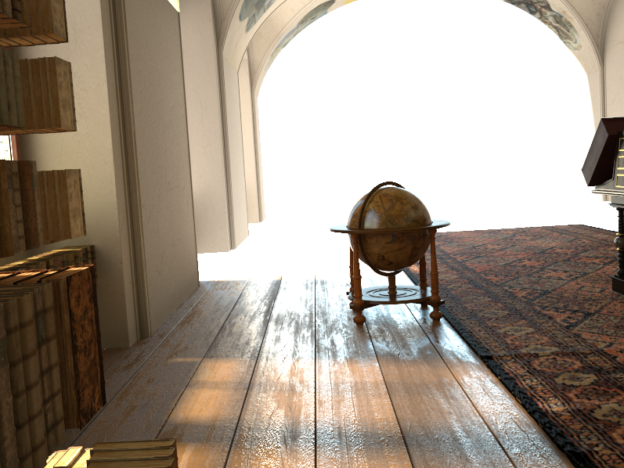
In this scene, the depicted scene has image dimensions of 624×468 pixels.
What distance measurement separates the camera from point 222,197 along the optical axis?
14.5m

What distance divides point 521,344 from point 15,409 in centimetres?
473

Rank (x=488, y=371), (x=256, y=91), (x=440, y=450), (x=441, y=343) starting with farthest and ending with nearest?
(x=256, y=91) > (x=441, y=343) > (x=488, y=371) > (x=440, y=450)

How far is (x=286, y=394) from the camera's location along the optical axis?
199 inches

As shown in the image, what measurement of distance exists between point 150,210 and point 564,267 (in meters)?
5.87

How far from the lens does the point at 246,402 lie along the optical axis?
16.1 ft

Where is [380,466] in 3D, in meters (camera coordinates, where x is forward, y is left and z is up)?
(3.79, -0.37, -1.26)

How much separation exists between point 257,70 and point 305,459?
1951cm

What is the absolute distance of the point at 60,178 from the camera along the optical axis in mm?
2570

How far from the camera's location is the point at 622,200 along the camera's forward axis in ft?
25.1

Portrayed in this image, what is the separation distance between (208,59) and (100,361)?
12.2 metres

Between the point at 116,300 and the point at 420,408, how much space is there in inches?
132

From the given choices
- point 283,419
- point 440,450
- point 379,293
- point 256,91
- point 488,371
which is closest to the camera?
point 440,450

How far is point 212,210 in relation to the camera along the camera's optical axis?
14490 mm

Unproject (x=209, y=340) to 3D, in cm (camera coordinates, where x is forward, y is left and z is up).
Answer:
(685, 102, -105)

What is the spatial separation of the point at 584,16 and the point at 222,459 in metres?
21.3

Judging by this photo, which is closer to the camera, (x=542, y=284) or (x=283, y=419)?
(x=283, y=419)

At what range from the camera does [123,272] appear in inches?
262

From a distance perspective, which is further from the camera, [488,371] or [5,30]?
[488,371]

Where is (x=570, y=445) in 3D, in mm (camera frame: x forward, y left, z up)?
(3870, -1415, -1161)

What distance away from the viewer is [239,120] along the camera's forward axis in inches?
692

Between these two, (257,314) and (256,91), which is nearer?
(257,314)

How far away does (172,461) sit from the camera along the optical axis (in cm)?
257
